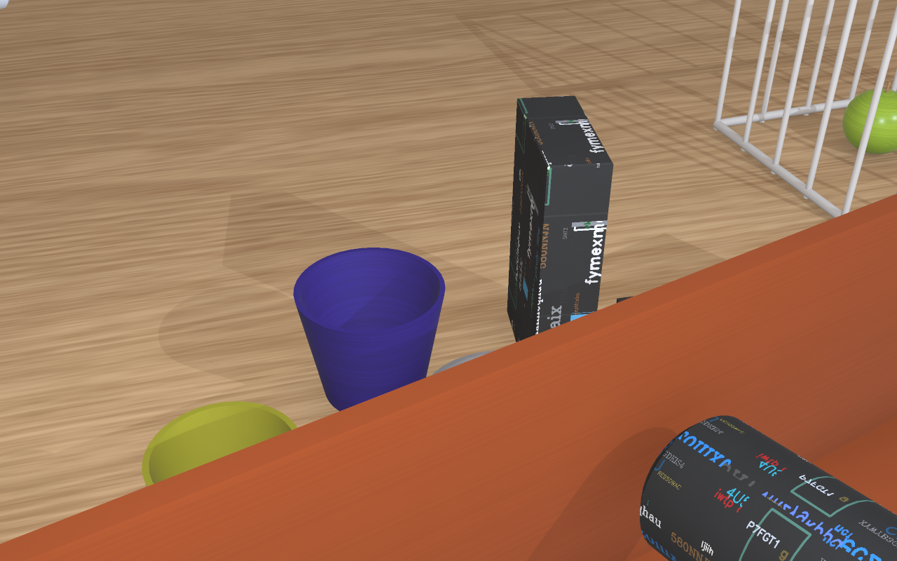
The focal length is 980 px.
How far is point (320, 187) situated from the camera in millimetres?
848

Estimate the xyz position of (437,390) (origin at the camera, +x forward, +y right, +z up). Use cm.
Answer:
(36.7, -0.4, -4.1)

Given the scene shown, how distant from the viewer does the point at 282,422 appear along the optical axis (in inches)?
17.98

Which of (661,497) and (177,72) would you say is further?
(177,72)

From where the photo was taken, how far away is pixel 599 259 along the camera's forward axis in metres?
0.569

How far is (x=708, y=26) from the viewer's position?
118.4cm

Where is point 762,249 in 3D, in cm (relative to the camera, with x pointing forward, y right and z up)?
(45.0, 14.4, 1.4)

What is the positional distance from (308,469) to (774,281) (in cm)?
23.5

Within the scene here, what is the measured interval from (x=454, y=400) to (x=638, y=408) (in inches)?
4.36

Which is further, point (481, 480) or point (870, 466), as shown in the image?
point (870, 466)

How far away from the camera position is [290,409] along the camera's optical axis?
611 millimetres

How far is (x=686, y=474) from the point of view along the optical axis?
1.356 ft

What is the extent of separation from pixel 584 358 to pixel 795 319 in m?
0.137

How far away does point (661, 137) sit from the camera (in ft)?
3.062

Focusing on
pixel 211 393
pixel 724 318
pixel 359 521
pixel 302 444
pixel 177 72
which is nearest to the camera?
pixel 302 444

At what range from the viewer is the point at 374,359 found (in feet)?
1.856

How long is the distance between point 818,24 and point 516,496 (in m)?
0.963

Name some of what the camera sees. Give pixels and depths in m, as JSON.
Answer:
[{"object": "cup", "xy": [369, 305], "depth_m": 0.638}]
